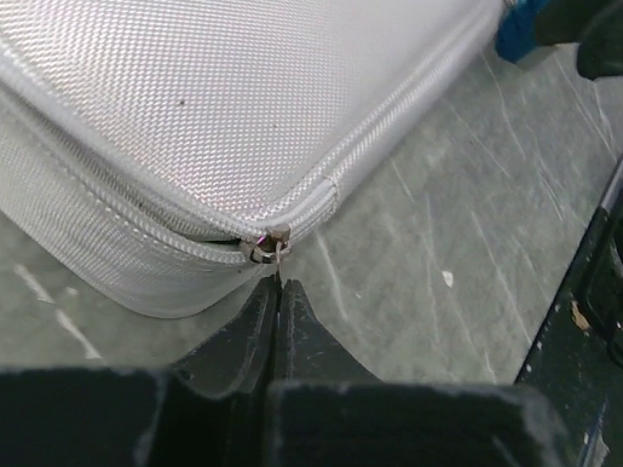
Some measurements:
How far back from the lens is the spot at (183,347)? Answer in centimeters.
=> 19.3 cm
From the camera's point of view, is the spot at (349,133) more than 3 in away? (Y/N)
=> Y
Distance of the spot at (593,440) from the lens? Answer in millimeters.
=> 297 mm
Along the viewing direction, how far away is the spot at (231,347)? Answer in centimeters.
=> 9.1 cm
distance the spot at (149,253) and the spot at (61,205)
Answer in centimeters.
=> 3.9 cm
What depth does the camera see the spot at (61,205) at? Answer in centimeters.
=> 14.8 cm
